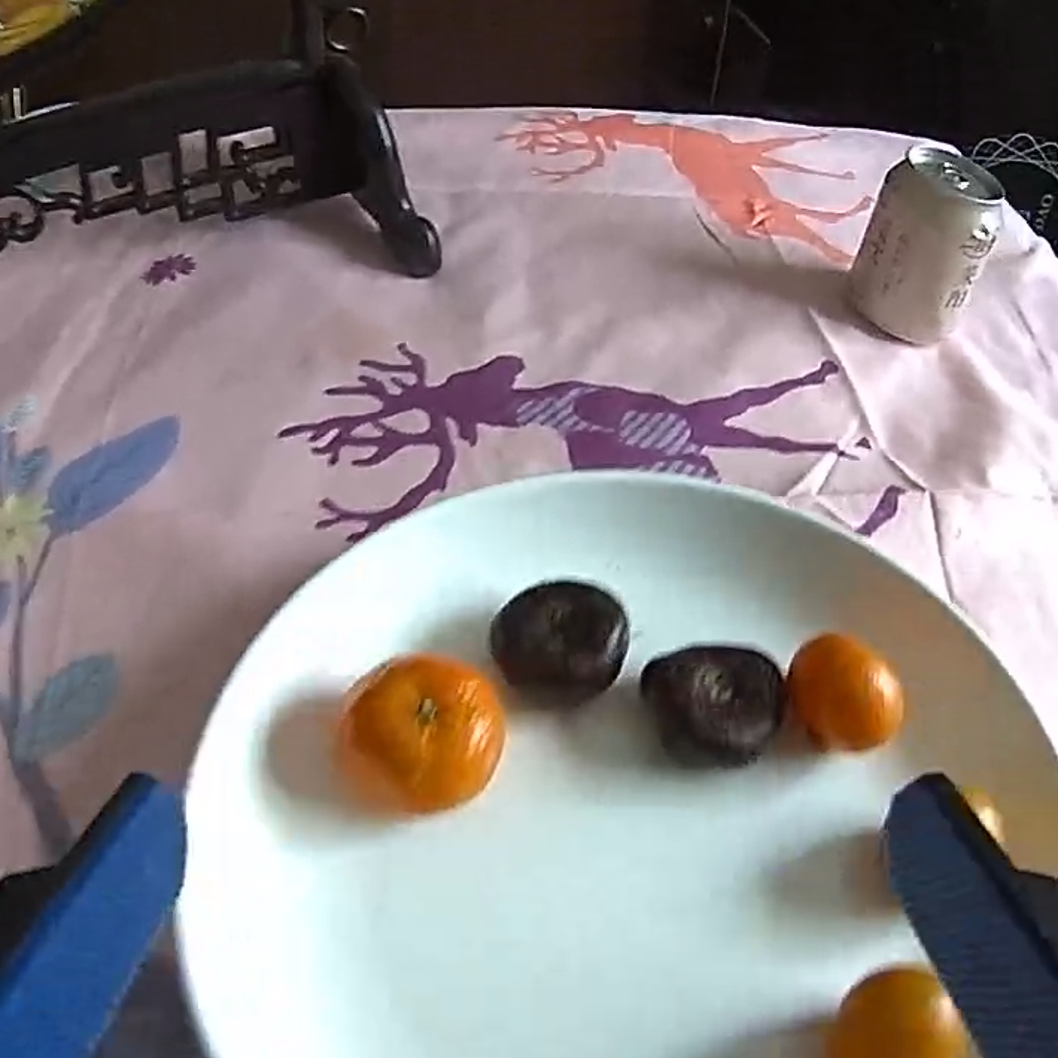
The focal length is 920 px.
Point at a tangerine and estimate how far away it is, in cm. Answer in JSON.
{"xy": [420, 732], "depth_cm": 22.7}
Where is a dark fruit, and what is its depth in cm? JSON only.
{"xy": [718, 705], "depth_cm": 25.7}
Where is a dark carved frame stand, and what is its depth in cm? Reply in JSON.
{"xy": [328, 133], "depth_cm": 42.9}
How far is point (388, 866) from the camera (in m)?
0.234
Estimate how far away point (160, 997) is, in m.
0.206
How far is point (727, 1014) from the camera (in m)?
0.217
